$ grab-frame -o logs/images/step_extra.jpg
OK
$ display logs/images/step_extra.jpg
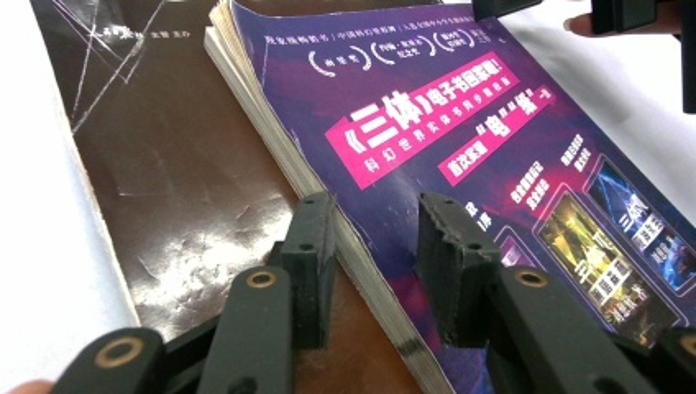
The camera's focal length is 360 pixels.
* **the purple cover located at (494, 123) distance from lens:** 6 in.
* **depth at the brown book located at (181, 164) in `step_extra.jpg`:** 4 in.
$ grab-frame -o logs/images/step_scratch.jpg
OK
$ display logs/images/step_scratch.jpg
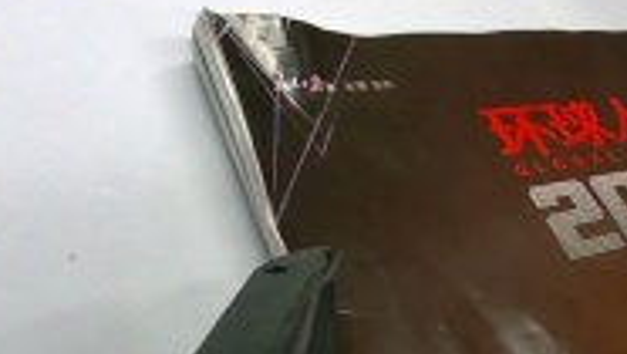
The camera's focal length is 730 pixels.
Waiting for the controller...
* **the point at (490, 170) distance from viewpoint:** 7 in.
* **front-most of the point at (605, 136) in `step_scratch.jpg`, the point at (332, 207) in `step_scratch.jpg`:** The point at (332, 207) in `step_scratch.jpg`.
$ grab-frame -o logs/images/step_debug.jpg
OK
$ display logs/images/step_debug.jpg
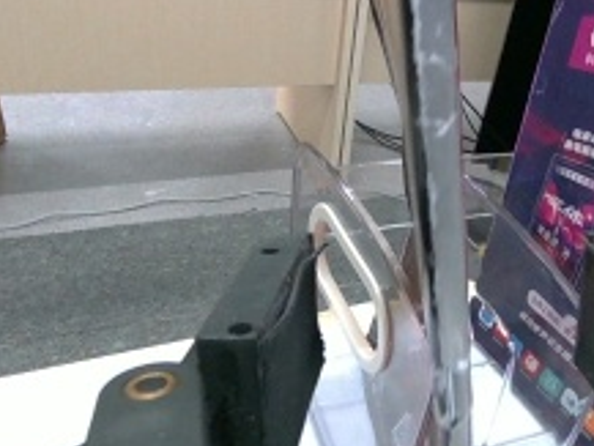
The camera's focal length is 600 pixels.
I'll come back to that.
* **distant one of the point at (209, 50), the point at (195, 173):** The point at (195, 173).
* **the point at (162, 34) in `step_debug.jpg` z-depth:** 55 in.
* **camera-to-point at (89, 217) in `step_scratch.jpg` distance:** 6 in.
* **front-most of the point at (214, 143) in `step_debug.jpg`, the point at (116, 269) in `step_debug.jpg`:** The point at (116, 269) in `step_debug.jpg`.
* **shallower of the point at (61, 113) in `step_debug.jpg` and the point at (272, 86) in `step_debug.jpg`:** The point at (272, 86) in `step_debug.jpg`.
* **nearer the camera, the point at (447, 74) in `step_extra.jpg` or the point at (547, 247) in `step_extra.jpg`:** The point at (547, 247) in `step_extra.jpg`.
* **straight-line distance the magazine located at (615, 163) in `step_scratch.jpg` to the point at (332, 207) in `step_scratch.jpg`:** 3 in.
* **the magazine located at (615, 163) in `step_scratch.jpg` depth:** 8 in.
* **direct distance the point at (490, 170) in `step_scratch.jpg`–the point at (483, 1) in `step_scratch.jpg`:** 3 in.
